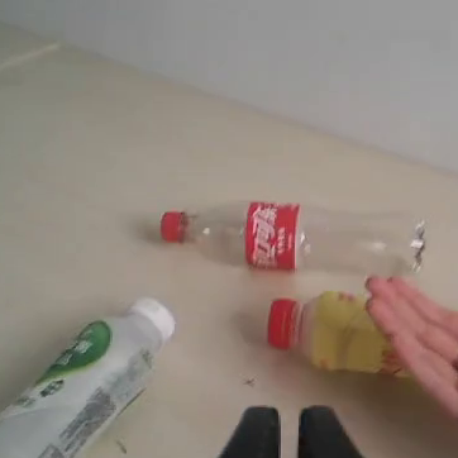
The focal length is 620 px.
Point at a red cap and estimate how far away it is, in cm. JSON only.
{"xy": [284, 309], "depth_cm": 49.0}
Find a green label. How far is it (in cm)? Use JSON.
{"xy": [92, 340], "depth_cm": 44.2}
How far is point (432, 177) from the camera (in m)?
0.726
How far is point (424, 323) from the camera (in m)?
0.406
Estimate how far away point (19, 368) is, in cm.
50.5
